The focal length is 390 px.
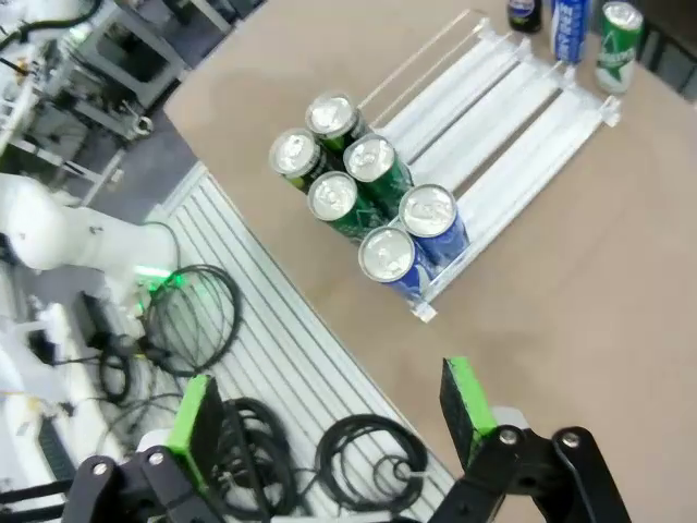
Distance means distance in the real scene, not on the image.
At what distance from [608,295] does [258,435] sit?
0.59 metres

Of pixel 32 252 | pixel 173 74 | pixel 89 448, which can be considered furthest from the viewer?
pixel 173 74

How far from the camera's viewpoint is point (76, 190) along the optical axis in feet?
7.73

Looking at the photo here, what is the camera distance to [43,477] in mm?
791

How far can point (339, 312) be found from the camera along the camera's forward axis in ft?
1.68

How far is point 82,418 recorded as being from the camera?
767 millimetres

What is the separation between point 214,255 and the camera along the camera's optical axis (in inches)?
31.16

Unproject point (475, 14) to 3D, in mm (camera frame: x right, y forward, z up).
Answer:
(205, 526, 414)

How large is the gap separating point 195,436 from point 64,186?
10.548ft

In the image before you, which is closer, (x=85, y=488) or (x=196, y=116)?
(x=85, y=488)

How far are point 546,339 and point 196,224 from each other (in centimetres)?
72.1

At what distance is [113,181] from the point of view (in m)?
2.19

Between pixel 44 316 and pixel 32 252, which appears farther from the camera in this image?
pixel 44 316

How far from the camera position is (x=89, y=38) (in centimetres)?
151.0

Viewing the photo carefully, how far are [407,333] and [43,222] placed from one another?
585 mm

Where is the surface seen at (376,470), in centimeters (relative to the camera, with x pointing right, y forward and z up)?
(4.4, 58.2, -32.1)

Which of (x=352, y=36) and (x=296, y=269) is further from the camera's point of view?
(x=352, y=36)

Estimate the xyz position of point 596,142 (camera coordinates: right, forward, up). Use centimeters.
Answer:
(32.1, 42.6, 16.6)

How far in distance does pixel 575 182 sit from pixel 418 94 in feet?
0.83

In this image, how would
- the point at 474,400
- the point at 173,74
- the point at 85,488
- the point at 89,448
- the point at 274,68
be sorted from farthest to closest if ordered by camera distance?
1. the point at 173,74
2. the point at 89,448
3. the point at 274,68
4. the point at 474,400
5. the point at 85,488

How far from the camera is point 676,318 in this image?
1.156ft

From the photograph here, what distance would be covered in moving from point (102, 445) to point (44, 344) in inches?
14.35

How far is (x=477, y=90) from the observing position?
492 mm
